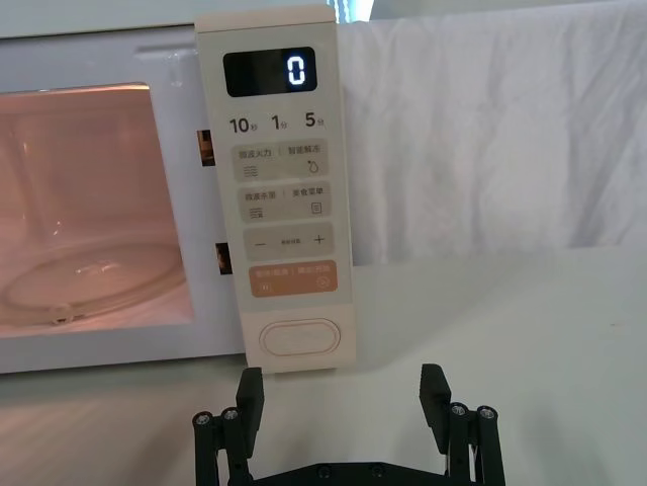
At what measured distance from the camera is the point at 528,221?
0.58m

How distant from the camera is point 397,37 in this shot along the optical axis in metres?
0.50

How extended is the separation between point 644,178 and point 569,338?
378mm

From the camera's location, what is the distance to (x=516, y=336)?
0.34 meters

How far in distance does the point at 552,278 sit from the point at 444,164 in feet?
0.69

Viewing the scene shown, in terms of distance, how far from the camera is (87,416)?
0.923 feet

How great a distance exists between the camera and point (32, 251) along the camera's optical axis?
1.602 feet

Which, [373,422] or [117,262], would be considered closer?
[373,422]

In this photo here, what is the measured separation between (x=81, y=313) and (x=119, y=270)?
89 millimetres

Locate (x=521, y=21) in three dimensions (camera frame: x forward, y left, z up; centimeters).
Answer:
(49.7, -25.0, 28.2)

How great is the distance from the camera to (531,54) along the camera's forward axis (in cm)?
51.0

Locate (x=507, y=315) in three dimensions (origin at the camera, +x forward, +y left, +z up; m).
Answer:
(0.374, -0.175, -0.066)

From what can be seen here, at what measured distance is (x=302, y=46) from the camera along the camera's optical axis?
0.22 m

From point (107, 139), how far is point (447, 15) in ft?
1.51

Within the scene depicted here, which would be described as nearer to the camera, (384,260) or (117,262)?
(117,262)

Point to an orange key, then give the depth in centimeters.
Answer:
(294,280), 26.8 centimeters

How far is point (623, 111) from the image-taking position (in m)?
0.53

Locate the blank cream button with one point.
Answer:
(300, 337)

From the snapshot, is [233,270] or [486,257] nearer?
[233,270]
